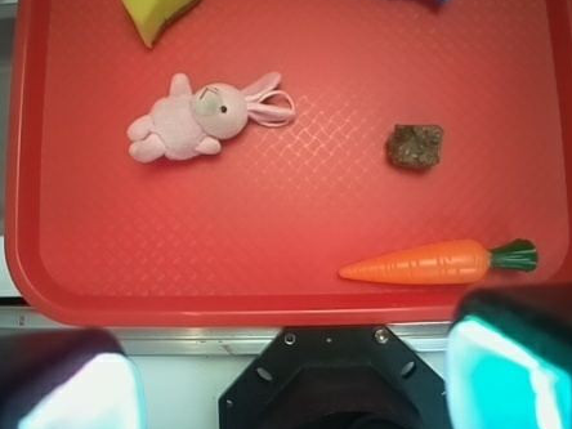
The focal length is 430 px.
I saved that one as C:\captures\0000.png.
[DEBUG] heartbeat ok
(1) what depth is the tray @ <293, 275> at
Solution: approx. 287 millimeters
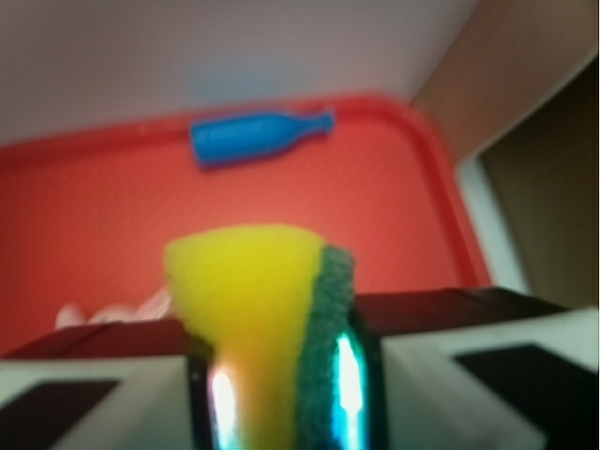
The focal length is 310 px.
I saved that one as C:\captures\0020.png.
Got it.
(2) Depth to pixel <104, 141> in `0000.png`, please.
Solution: approx. 292 millimeters
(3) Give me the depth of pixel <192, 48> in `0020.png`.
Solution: approx. 200 millimeters
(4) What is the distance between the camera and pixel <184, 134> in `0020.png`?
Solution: approx. 238 millimeters
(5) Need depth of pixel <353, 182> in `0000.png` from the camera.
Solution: approx. 292 millimeters
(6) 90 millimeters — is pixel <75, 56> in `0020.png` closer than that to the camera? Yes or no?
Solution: no
